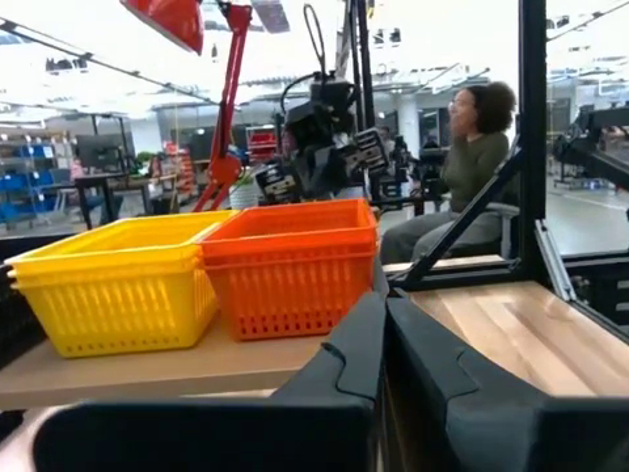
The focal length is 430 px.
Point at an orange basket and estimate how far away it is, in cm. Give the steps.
Pixel: (287, 255)
Endpoints: (209, 277), (372, 263)
Size in the image = √((372 - 209)² + (277 - 263)²) = 164 px
Actual size ≈ 10.6 cm
Distance from the camera = focal length × actual size / size in the image = 430 × 10.6 / 164 = 27.8 cm
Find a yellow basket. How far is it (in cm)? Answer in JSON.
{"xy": [113, 283], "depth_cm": 26.5}
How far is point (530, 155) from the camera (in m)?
0.74
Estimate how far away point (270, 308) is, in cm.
28.4
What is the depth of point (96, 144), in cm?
467.6
